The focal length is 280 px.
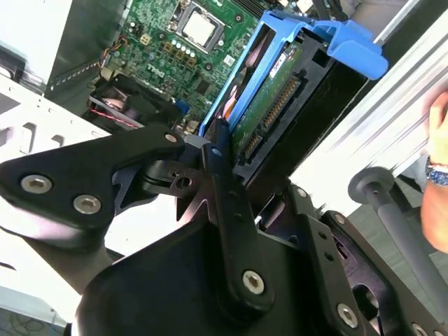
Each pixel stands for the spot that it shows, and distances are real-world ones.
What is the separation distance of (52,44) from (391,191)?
3.157ft

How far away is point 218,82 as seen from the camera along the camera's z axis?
0.40 metres

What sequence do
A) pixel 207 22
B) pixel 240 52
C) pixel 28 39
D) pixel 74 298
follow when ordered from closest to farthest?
1. pixel 74 298
2. pixel 28 39
3. pixel 207 22
4. pixel 240 52

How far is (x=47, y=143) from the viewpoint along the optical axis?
18.79 inches

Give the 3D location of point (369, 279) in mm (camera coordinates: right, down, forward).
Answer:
(52, 41, 99)

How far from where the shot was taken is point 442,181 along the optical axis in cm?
46.9

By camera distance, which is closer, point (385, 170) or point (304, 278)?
point (304, 278)

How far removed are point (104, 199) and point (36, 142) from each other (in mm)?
503

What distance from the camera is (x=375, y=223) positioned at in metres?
1.74

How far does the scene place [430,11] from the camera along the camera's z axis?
214 mm

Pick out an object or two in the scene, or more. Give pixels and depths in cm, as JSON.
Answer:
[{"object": "disk", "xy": [273, 91], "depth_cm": 11.8}]

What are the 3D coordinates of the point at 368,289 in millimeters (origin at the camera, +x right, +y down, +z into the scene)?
(53, 45, 100)

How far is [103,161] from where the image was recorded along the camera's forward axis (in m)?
0.08

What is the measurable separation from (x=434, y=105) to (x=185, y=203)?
471mm

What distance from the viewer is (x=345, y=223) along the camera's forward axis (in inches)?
4.69

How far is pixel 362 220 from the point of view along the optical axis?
1.73 m

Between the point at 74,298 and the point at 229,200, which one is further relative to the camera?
the point at 229,200
